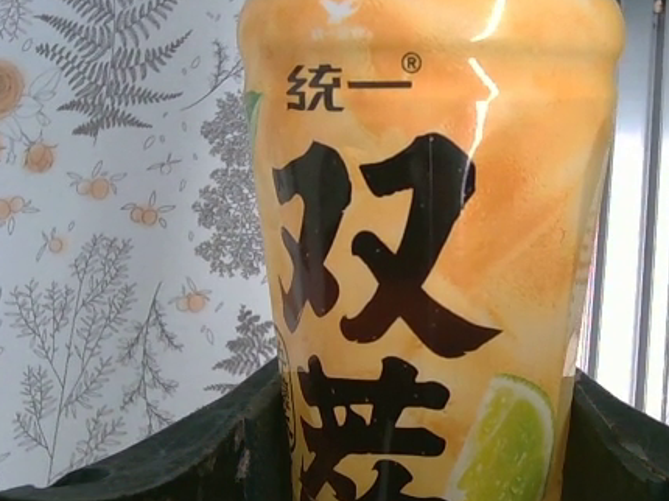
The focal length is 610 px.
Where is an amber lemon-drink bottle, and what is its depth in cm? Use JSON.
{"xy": [431, 52], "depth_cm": 7.3}
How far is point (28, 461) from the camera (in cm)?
34.6
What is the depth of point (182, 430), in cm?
9.5
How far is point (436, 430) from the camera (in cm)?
8.9
